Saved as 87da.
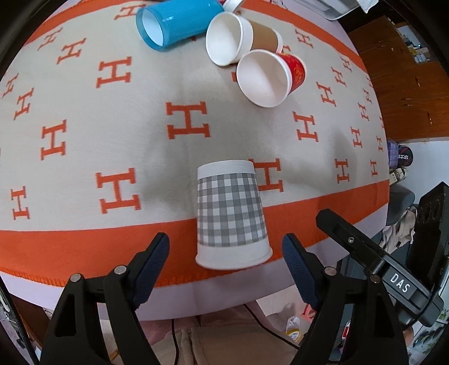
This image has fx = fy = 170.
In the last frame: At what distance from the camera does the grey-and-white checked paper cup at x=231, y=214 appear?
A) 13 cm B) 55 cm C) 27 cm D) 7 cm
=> A)
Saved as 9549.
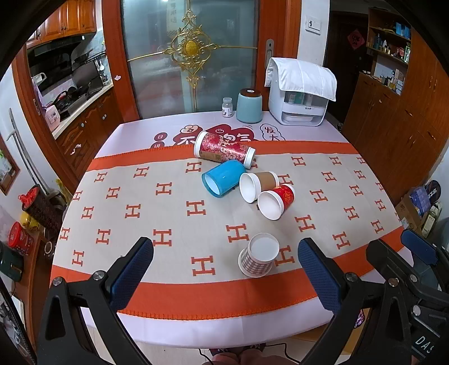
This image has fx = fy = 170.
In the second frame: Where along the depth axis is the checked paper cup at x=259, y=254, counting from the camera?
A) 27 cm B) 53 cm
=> A)
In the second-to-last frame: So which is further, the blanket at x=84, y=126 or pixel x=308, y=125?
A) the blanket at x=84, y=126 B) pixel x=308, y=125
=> B)
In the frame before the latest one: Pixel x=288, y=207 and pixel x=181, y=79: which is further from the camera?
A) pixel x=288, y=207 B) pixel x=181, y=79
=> A)
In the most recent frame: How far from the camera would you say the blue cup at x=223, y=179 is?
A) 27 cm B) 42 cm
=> B)
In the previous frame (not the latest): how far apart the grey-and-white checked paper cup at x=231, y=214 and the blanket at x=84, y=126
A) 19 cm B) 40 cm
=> A)
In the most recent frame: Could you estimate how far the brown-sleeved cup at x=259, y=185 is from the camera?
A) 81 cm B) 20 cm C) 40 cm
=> C)
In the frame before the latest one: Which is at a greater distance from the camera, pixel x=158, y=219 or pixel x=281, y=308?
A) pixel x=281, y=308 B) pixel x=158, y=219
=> A)
